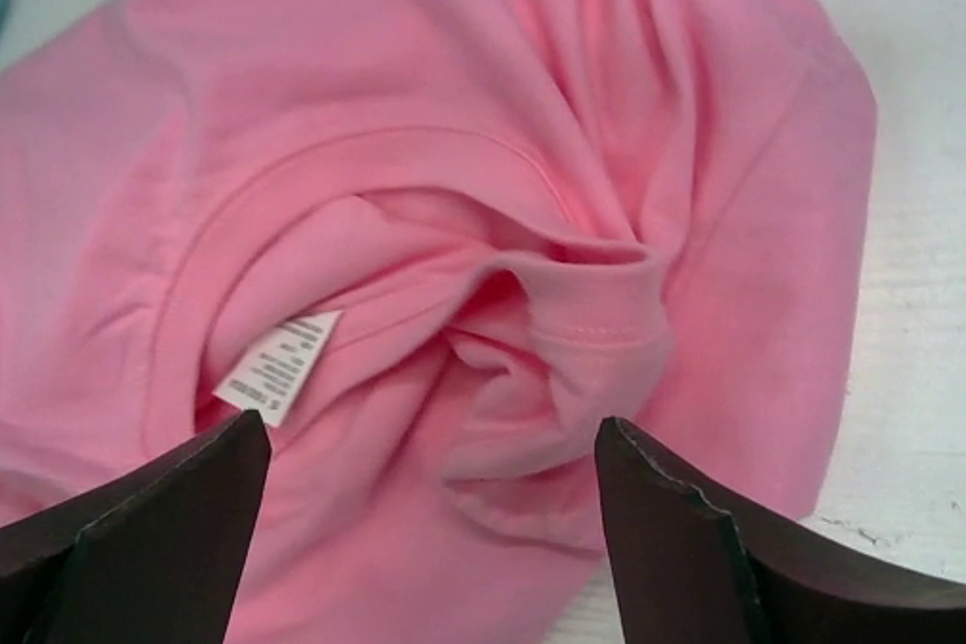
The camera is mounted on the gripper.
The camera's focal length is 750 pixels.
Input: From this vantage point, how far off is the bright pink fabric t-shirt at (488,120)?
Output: 215 mm.
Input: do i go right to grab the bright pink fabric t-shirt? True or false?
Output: True.
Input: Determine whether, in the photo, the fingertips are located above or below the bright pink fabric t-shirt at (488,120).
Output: Below.
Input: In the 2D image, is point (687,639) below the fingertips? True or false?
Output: True.
